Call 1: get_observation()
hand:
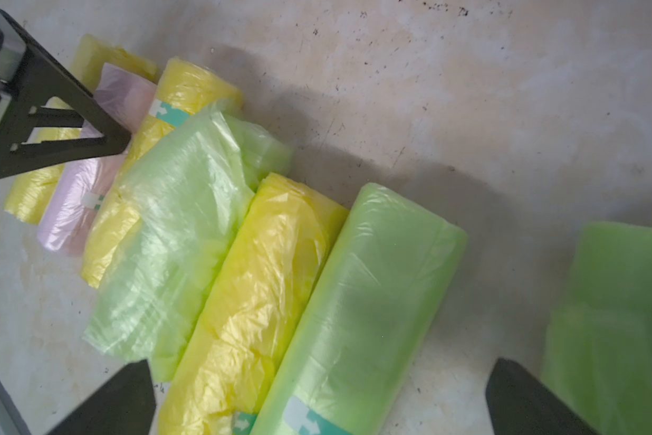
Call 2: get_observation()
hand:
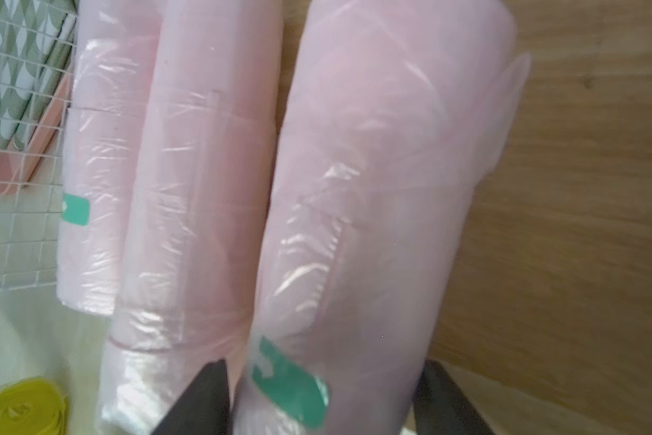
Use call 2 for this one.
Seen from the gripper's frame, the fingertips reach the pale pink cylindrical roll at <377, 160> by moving 1 centimetre to the right, 5 centimetres up and 1 centimetre forward.
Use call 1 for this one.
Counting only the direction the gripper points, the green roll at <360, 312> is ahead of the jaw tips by 4 centimetres.
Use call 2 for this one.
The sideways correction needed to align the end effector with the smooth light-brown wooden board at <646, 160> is 8 centimetres to the right.
